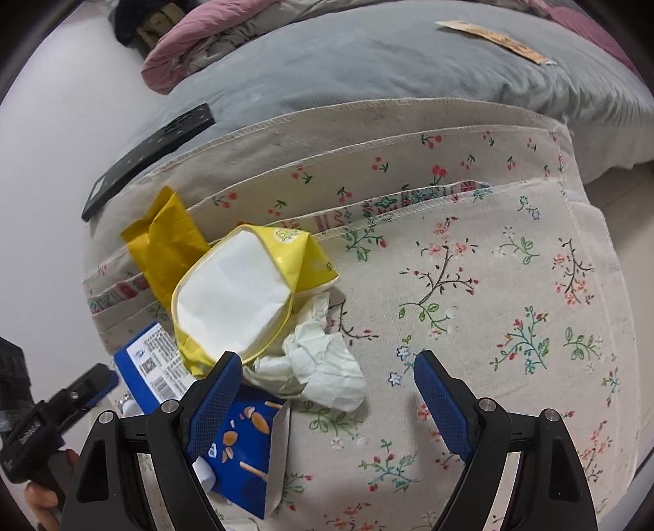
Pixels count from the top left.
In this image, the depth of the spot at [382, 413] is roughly 151 mm.
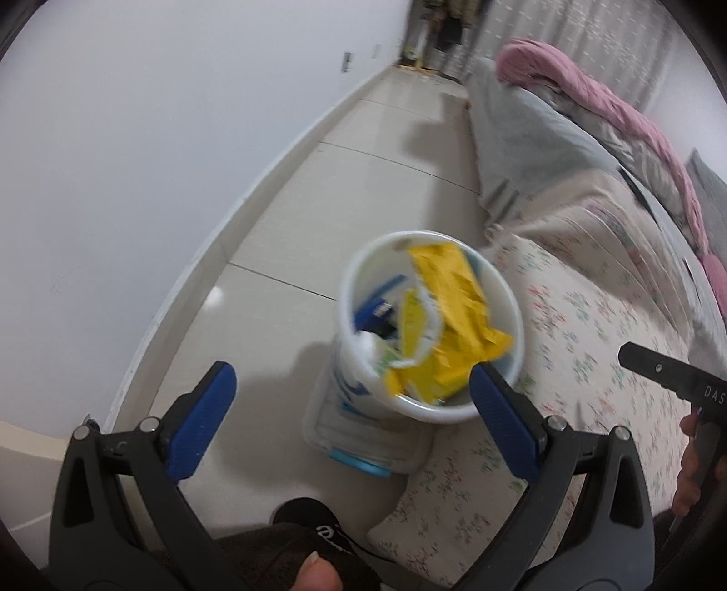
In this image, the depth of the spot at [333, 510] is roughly 360 mm.
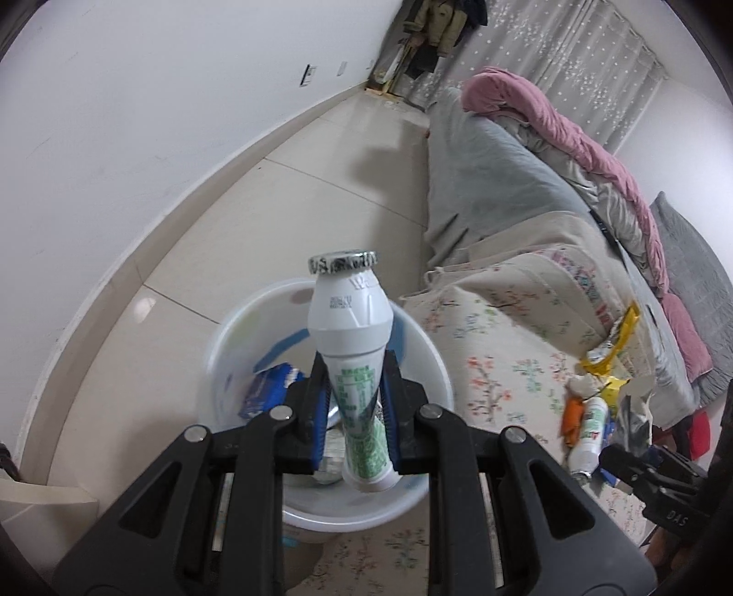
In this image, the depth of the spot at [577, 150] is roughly 713 mm.
